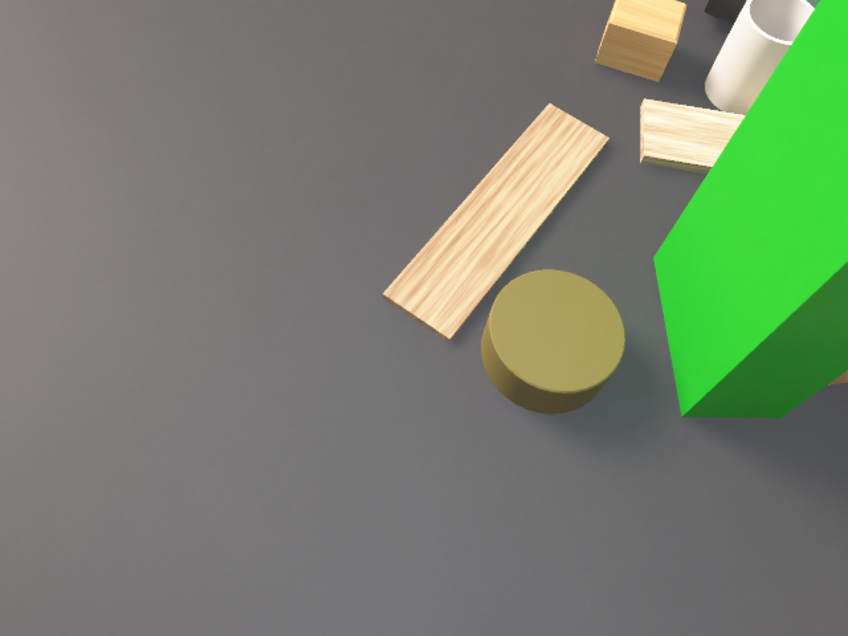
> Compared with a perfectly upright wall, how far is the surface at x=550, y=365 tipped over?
90 deg
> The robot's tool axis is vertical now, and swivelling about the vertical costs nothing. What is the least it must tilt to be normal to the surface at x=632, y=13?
0 deg
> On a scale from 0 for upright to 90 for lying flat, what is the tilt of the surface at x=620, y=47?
0 deg
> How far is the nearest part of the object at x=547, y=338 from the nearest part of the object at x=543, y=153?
0.7 centimetres
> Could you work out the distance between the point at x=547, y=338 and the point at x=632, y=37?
15.6 centimetres
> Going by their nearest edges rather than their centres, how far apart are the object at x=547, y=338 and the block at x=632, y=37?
12.7 centimetres
